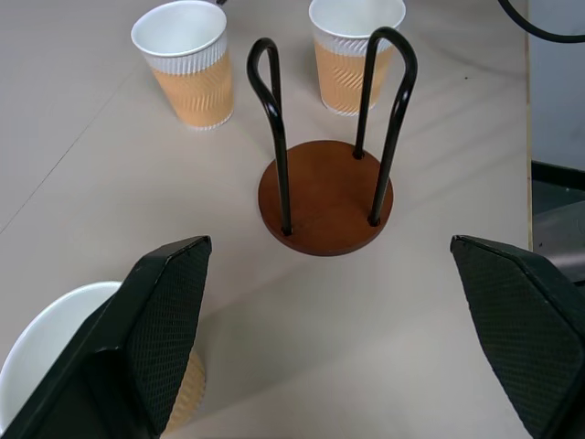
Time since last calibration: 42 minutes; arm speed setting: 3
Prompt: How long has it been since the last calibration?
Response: It has been 42 minutes since the last calibration.

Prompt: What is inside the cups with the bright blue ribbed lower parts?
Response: The ribbed parts are tan, not blue

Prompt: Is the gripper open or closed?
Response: The gripper is open.

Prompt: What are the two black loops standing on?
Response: A round brown base

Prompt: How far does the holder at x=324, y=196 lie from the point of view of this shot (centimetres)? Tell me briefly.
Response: Roughly 27.9 cm from the viewpoint.

